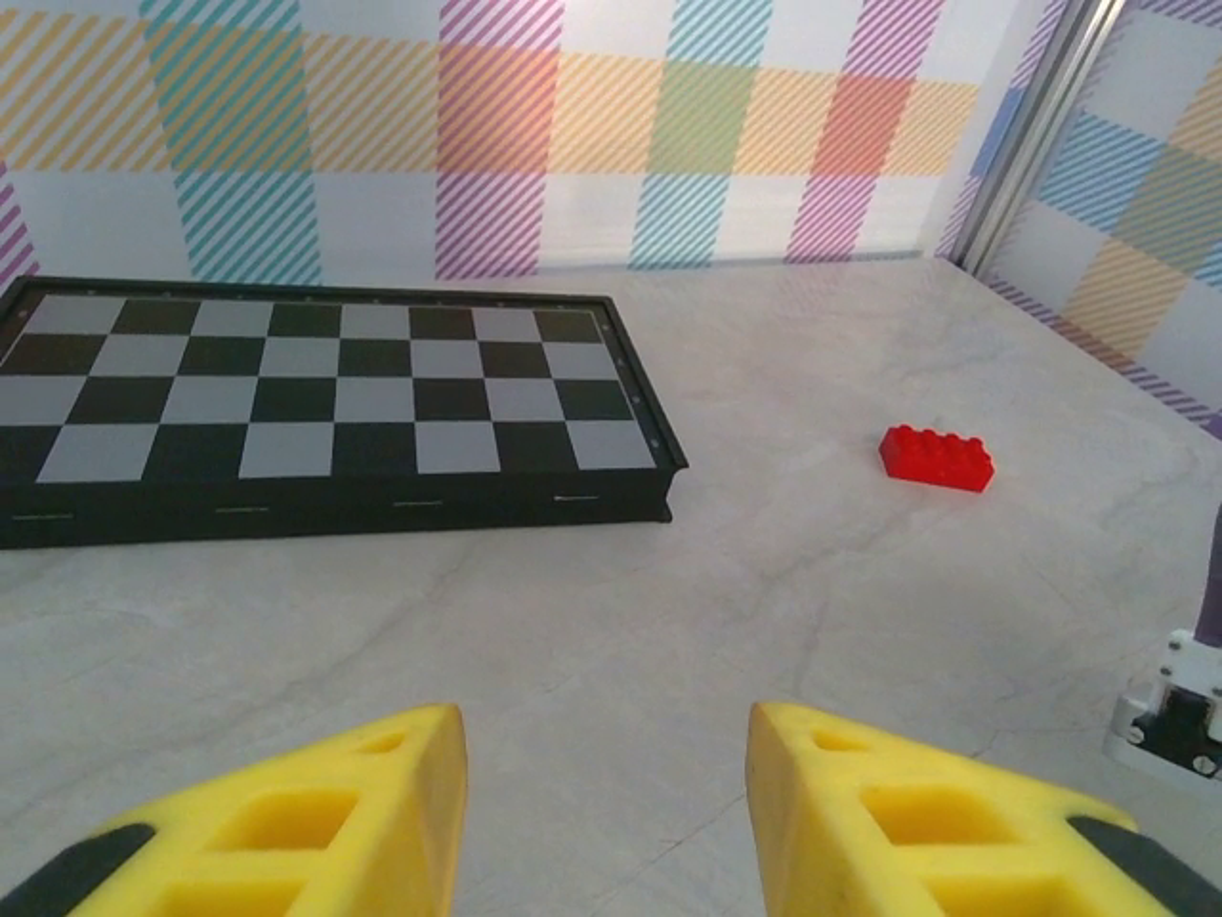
> Swinging the camera right or left: which one points it more away from the red brick located at (936, 457)?
Left.
> Were the red brick located at (936, 457) exchanged with an item placed at the very middle of the picture, in which direction, left or right, would the item be carried?
Right.
